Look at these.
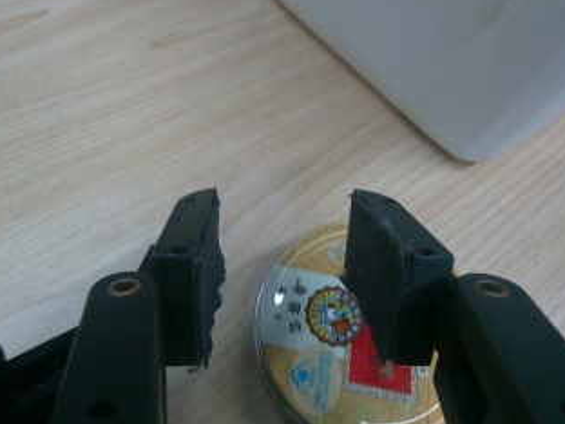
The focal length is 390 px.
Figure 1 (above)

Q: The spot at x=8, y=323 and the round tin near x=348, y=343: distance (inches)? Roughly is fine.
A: Approximately 5 inches
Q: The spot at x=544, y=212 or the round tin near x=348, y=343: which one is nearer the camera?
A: The round tin near x=348, y=343
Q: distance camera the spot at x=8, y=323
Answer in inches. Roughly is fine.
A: Approximately 5 inches
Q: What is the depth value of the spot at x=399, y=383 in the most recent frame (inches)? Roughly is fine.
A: Approximately 5 inches
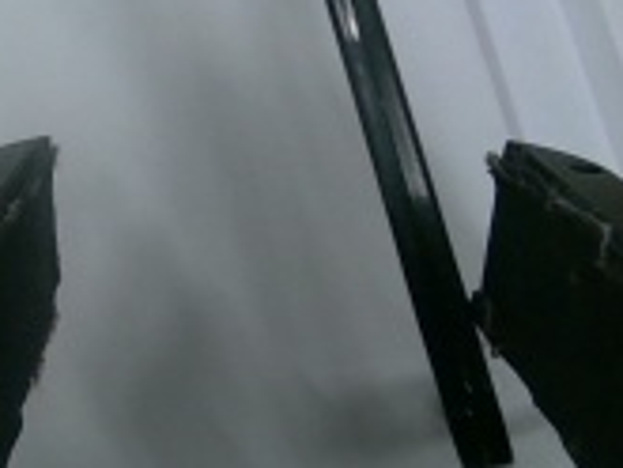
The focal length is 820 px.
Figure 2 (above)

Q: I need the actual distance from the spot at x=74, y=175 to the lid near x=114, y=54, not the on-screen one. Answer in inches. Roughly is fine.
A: Approximately 1 inch
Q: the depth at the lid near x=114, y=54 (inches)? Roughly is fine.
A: Approximately 6 inches
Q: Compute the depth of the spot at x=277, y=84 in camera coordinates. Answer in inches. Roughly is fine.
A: Approximately 6 inches
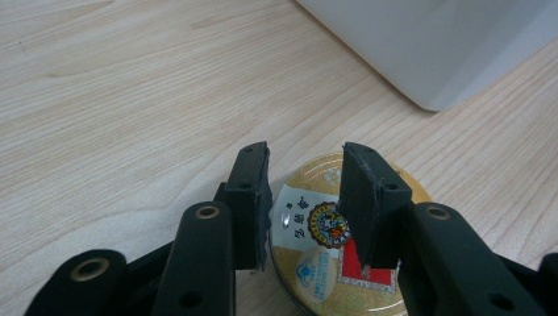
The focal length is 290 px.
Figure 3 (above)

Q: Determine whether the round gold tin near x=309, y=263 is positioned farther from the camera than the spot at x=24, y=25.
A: Nope
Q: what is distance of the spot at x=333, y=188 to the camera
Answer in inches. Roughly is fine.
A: Approximately 5 inches
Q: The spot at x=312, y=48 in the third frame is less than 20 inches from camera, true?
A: Yep
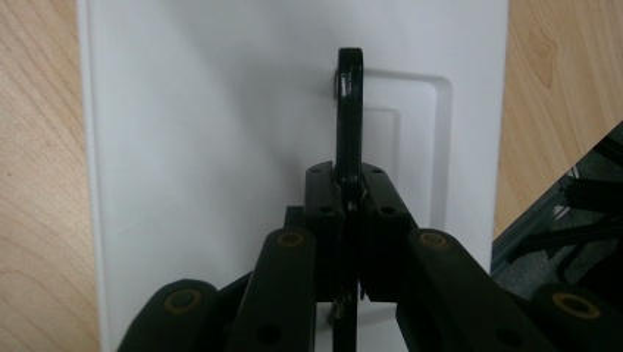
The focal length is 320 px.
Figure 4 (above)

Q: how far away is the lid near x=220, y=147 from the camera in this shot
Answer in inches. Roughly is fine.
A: Approximately 5 inches
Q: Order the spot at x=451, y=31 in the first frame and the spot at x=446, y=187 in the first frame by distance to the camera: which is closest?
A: The spot at x=451, y=31 in the first frame
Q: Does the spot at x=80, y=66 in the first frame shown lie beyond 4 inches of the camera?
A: Yep
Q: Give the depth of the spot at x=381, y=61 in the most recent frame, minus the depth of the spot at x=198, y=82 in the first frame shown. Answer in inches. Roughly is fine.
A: -2 inches
